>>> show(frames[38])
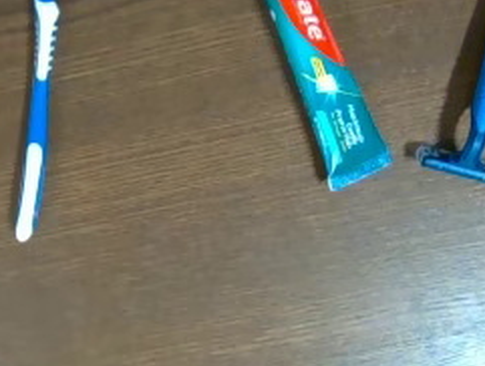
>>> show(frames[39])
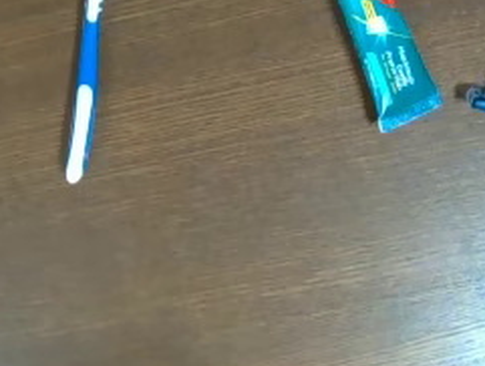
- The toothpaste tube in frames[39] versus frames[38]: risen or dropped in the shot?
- risen
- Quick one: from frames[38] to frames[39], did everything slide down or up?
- up
